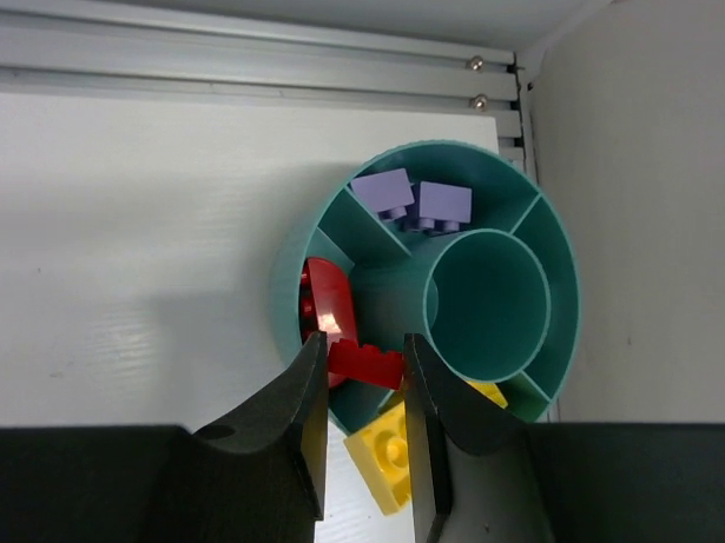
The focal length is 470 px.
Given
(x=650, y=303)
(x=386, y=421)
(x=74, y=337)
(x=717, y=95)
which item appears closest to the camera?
(x=386, y=421)

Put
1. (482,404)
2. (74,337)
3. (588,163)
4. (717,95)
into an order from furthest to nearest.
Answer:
1. (588,163)
2. (717,95)
3. (74,337)
4. (482,404)

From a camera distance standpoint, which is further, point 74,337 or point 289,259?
point 74,337

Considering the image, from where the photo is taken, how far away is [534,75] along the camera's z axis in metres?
0.378

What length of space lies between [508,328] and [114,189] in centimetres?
21.1

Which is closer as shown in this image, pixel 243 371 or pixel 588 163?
pixel 243 371

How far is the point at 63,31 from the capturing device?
0.835 feet

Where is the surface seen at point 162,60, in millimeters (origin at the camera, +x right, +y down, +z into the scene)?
(-116, -123, 271)

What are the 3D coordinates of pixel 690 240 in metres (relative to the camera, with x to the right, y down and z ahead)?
(0.203, -0.019, 0.279)

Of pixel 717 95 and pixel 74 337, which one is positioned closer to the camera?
pixel 74 337

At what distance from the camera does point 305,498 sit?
80mm

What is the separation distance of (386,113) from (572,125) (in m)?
0.155

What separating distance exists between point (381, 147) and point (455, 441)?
26.2 centimetres

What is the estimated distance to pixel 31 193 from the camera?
0.232 m

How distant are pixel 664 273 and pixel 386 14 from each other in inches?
10.02

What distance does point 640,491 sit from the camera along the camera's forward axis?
30mm

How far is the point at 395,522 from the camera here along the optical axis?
0.968 feet

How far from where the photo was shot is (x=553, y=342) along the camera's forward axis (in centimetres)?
24.0

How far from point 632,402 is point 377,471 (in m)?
0.248

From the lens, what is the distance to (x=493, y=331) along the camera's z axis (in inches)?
8.68

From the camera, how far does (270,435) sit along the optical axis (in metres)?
0.069

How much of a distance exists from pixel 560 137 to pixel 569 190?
4.3 centimetres

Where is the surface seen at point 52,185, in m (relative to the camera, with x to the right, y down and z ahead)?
(-0.155, -0.043, 0.235)
